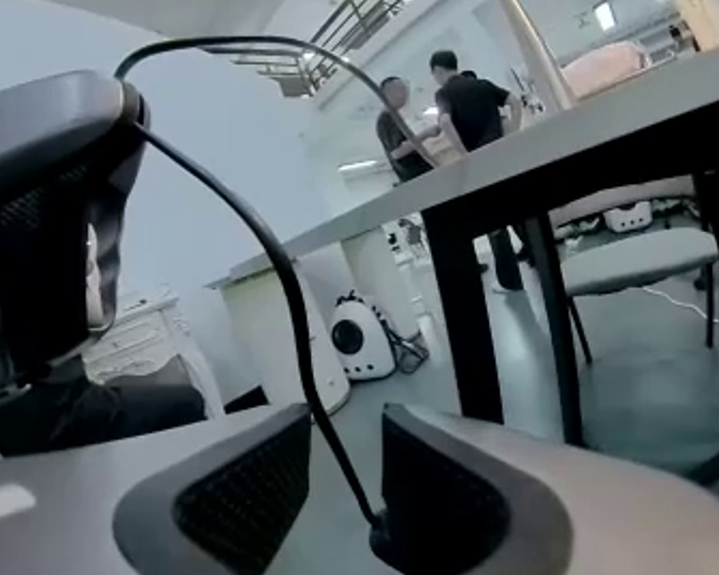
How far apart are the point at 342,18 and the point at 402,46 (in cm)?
167.5

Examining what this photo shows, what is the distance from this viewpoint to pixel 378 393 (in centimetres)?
147.8

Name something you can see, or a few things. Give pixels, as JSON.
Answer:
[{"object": "table", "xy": [681, 61]}, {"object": "cord", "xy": [241, 202]}]

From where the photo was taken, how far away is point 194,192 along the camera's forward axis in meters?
1.658

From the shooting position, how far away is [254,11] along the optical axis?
4225 millimetres

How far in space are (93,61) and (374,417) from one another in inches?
94.28

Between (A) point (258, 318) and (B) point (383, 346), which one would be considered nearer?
(A) point (258, 318)

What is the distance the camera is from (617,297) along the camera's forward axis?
1361mm

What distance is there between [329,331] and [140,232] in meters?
1.104

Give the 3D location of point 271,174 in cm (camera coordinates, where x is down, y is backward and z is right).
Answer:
(-73.3, -200.0, -57.9)

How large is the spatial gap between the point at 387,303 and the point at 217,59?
1.983 m

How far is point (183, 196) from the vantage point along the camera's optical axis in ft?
5.305

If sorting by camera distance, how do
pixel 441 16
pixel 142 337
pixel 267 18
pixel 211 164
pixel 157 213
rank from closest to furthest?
pixel 142 337 < pixel 157 213 < pixel 211 164 < pixel 441 16 < pixel 267 18

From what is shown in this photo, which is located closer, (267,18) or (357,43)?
(357,43)

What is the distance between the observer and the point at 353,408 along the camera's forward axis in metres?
1.433

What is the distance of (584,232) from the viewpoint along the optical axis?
7.666 ft

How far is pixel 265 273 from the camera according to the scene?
130.8cm

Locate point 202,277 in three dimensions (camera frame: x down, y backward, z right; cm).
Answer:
(-4.0, -165.9, -84.7)
